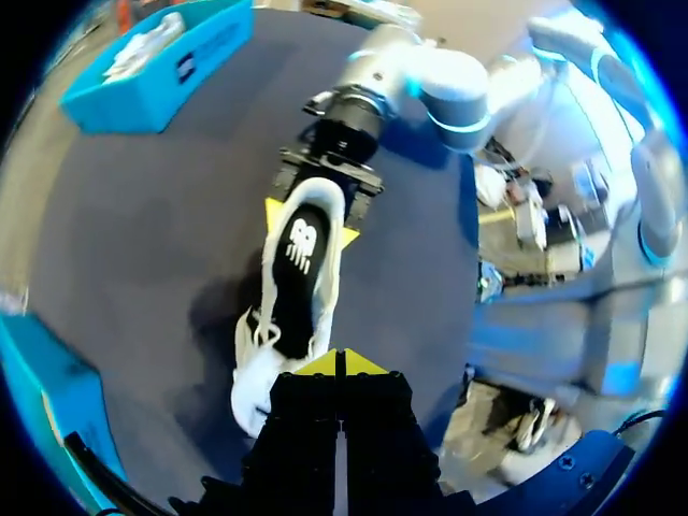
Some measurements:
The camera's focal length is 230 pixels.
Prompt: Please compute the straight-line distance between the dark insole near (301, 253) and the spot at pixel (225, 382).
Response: ~20.0 cm

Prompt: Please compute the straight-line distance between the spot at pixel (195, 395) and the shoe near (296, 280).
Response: ~22.1 cm

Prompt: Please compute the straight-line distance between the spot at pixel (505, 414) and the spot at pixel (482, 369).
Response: ~178.9 cm

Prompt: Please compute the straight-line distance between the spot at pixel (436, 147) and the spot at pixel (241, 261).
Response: ~44.3 cm

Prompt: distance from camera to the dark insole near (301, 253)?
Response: ~25.7 cm

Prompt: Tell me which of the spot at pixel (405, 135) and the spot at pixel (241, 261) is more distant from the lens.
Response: the spot at pixel (405, 135)

